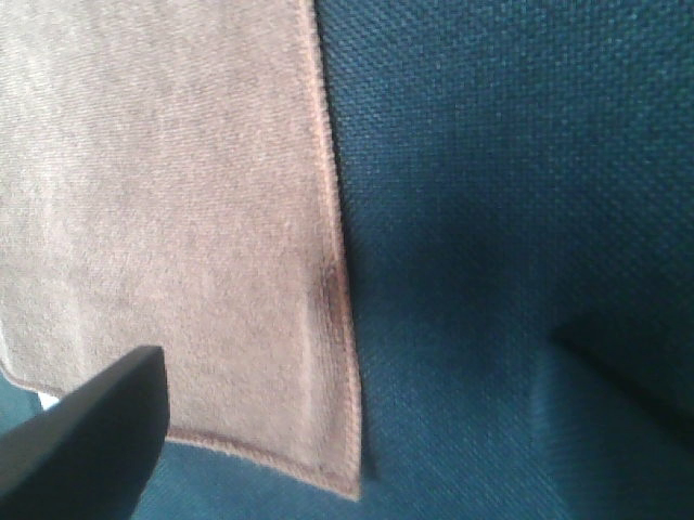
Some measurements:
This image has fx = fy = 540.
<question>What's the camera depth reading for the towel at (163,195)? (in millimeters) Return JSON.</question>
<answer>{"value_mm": 174}</answer>
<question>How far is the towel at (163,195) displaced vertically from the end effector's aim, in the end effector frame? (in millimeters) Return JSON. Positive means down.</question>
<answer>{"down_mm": -24}</answer>
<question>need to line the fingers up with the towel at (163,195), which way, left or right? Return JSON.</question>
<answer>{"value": "left"}</answer>
